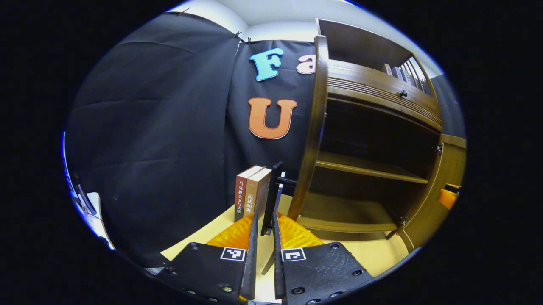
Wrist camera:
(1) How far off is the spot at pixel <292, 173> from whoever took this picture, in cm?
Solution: 86.8
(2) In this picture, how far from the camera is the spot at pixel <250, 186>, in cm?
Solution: 43.6
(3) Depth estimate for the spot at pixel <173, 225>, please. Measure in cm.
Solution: 60.1
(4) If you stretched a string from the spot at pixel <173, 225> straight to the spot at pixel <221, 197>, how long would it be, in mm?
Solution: 456
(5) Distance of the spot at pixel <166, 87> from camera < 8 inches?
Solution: no
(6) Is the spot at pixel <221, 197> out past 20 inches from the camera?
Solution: yes
